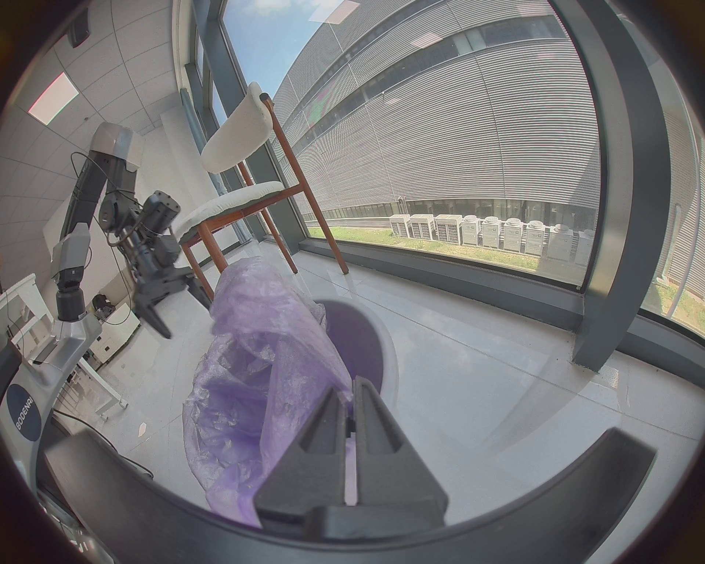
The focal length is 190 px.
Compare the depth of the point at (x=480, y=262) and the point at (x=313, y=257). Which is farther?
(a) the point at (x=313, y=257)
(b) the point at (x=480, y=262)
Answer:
(a) the point at (x=313, y=257)
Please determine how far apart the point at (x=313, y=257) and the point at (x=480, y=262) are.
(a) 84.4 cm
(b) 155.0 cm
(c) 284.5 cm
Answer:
(a) 84.4 cm
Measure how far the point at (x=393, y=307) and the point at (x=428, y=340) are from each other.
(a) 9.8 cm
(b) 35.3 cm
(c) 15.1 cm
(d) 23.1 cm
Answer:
(c) 15.1 cm
